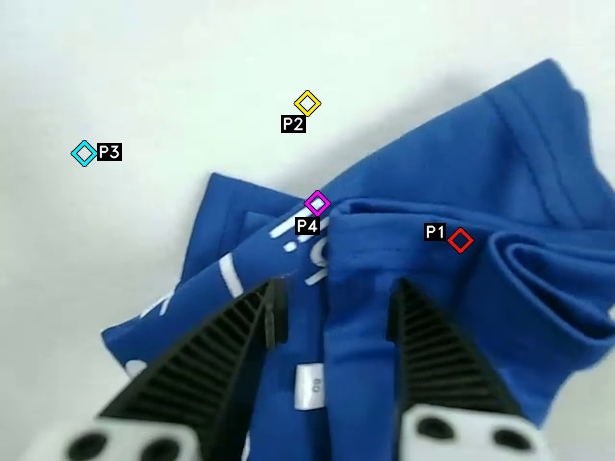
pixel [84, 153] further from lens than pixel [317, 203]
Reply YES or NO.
YES

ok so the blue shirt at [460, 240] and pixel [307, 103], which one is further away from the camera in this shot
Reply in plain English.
That would be pixel [307, 103].

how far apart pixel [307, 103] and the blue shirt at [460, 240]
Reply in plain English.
Roughly 6.9 centimeters.

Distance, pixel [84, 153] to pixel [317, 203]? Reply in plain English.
Roughly 9.3 centimeters.

